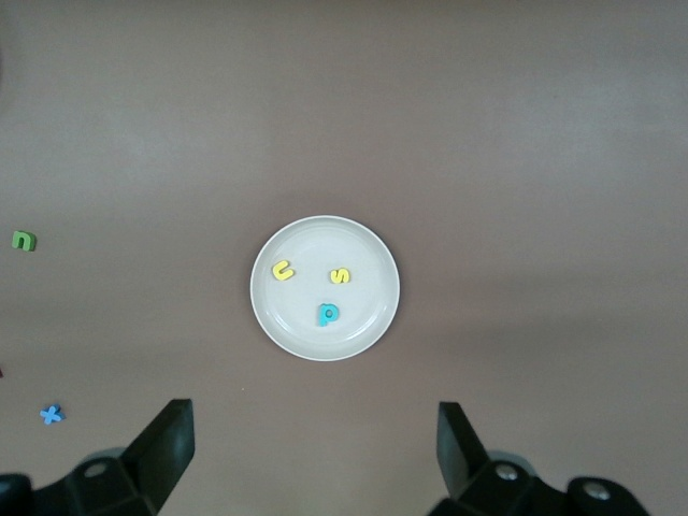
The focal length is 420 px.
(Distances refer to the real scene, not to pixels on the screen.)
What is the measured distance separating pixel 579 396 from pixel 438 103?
463 millimetres

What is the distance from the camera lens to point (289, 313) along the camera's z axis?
0.573 m

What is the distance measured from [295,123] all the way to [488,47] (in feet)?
0.878

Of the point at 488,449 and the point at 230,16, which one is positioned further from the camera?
the point at 488,449

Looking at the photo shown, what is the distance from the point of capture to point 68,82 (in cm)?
53.2

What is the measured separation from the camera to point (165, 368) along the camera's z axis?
1.940ft

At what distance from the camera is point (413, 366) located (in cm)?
59.2

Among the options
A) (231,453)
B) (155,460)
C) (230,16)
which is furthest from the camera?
(231,453)

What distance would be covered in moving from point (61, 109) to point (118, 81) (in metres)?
0.084

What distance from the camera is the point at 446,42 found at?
0.530 metres

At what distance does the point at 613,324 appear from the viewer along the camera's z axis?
1.922 feet

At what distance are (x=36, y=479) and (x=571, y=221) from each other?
85.9 centimetres

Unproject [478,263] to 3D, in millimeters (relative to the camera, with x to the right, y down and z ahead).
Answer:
(182, 6, 572)

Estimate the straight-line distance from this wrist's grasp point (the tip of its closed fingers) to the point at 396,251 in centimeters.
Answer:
41.8

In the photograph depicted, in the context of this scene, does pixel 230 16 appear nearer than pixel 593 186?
Yes

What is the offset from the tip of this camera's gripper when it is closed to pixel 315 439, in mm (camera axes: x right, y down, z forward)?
(-35, 204, 445)

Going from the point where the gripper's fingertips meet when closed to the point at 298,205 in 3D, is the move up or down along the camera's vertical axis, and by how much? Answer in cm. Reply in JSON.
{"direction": "up", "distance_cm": 13.2}

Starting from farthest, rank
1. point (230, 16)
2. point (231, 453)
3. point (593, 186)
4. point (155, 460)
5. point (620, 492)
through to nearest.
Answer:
point (231, 453) > point (593, 186) > point (230, 16) > point (155, 460) > point (620, 492)

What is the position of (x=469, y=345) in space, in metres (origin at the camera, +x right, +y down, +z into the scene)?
(0.174, 0.122, 0.588)

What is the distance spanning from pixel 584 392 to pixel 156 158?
68.3 cm

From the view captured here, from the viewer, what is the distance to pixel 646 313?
58.4cm

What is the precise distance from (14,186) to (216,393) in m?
0.391

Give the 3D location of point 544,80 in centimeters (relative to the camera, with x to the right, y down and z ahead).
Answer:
(25.8, -23.5, 53.8)

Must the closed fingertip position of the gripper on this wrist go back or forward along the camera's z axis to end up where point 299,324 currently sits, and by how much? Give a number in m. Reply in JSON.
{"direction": "forward", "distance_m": 0.412}

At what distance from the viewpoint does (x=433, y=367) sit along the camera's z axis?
0.593 meters

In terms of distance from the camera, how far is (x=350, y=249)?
560 millimetres
